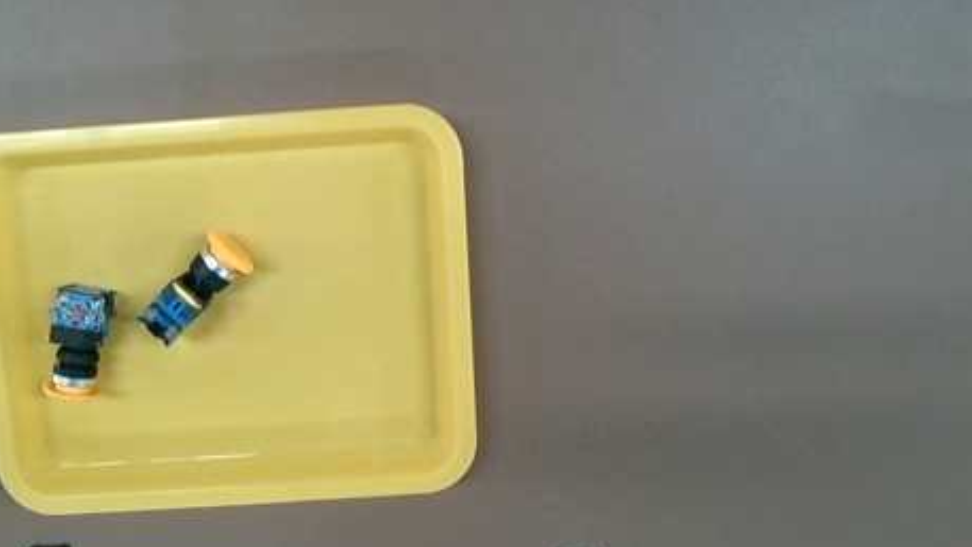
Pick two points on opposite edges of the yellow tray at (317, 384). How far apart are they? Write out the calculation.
True span ≈ 26.2 cm
Edge pixels: (206, 120), (231, 502)
Apparent span = √((231 − 206)² + (502 − 120)²) = 383 px
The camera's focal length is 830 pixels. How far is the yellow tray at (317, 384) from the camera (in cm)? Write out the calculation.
Distance = focal length × true span / apparent span = 830 × 26.2 / 383 = 56.8 cm
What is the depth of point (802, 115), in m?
0.553
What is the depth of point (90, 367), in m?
0.562
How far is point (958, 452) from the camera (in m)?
0.587
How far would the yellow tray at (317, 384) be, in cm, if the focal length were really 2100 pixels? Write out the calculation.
Distance = focal length × true span / apparent span = 2100 × 26.2 / 383 = 143.7 cm
